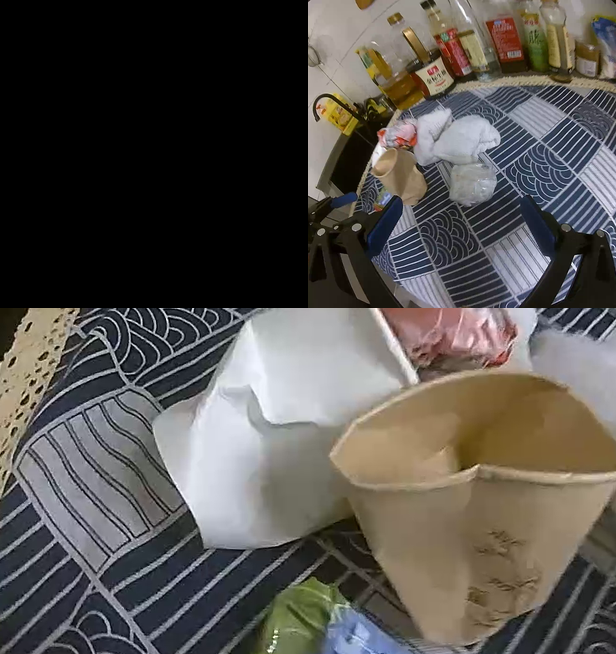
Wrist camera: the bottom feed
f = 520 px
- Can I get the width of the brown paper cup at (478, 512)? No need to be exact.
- approximately 0.08 m
